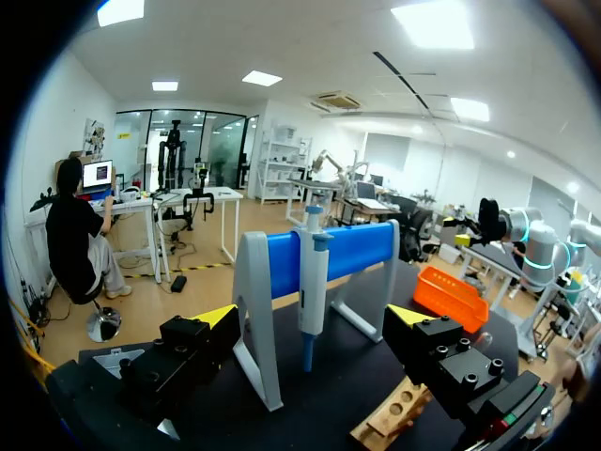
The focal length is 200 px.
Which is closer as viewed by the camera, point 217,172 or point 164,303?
point 164,303

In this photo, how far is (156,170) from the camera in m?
3.809

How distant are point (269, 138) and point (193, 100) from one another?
2522 mm

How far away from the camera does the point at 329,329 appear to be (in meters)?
0.430

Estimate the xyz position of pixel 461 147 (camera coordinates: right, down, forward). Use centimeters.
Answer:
(381.0, -220.8, 362.1)

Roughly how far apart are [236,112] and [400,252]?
212.32 inches

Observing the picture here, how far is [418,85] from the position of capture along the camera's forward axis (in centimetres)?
189.7

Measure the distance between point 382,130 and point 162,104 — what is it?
239.45 inches

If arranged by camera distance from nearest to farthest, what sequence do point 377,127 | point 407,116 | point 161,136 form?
point 407,116, point 161,136, point 377,127

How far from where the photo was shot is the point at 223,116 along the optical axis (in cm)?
444.5

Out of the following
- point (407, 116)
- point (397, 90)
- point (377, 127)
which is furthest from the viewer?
point (377, 127)

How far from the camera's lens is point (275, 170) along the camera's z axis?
14.706 ft

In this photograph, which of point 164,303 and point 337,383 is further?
point 164,303

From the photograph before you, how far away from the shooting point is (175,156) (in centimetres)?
215.6

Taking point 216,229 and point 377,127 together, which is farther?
point 377,127

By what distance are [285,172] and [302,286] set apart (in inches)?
187.73

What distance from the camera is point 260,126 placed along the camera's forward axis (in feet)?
13.614

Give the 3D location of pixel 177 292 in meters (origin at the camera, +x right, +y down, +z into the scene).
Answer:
(-1.129, 0.485, 1.362)

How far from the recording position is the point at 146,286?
1.284 metres

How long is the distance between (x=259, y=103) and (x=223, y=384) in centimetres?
546.9

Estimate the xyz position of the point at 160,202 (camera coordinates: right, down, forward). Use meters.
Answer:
(-1.114, -0.242, 1.154)

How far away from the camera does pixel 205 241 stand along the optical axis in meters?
2.299

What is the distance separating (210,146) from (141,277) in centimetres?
446.1
